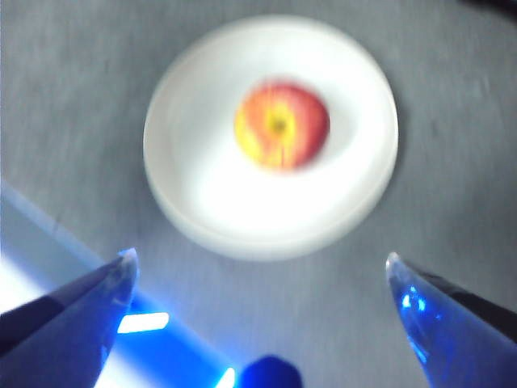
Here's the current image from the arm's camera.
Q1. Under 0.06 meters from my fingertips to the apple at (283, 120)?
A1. nope

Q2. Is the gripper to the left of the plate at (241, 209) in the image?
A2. nope

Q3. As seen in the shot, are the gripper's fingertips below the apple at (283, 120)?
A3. yep

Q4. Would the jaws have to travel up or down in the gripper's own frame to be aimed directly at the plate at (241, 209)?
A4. down

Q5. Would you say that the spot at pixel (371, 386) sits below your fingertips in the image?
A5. yep

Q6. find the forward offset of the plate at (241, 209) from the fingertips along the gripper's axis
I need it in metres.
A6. 0.159 meters

